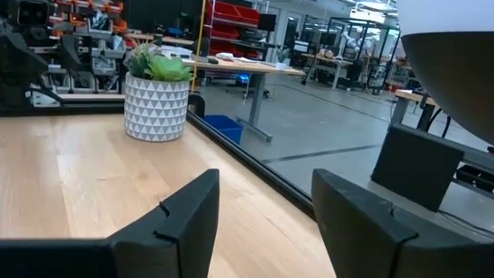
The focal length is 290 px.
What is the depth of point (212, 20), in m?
4.237
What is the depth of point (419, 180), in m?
2.280
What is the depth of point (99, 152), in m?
0.514
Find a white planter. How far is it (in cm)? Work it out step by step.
Location: (156, 98)
Edge pixels: (124, 105), (185, 114)
Span in the image = sqrt((185 - 124)^2 + (114 - 105)^2) = 62 px
Real span ≈ 12.1 cm
Depth = focal length * real span / span in the image = 290 * 12.1 / 62 = 56.6 cm
